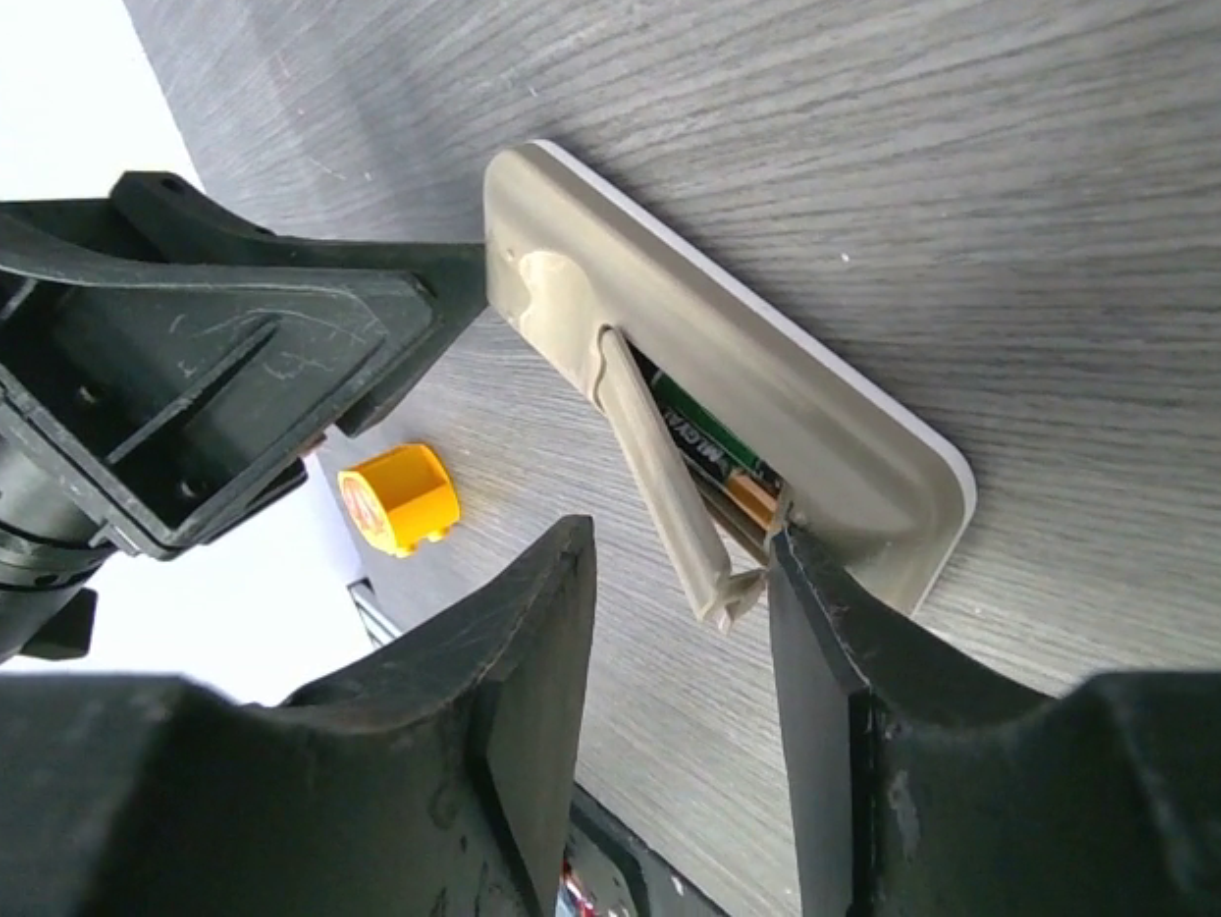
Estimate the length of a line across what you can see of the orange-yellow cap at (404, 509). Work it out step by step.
Real span ≈ 4.0 cm
Edges: (382, 456), (418, 541)
Span in pixels = √((418 - 382)² + (541 - 456)²) = 92 px
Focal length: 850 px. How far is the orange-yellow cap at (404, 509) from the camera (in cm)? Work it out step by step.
Distance = focal length · real span / span in pixels = 850 · 4.0 / 92 = 37.0 cm
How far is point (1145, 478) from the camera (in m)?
0.119
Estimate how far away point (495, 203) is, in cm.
19.1
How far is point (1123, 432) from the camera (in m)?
0.119
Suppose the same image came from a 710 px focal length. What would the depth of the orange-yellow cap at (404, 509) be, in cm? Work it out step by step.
Distance = focal length · real span / span in pixels = 710 · 4.0 / 92 = 30.9 cm
